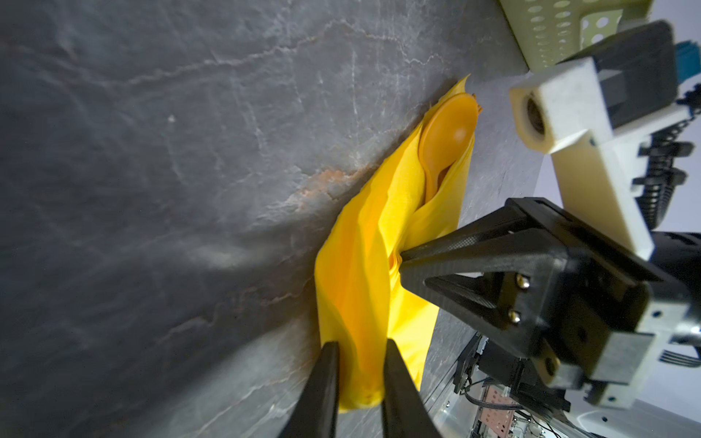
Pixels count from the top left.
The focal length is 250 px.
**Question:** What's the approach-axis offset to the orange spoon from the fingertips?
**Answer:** 9.1 centimetres.

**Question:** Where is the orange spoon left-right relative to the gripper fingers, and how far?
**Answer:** Right: 5.8 centimetres.

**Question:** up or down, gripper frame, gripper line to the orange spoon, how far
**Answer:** Up: 6.4 centimetres.

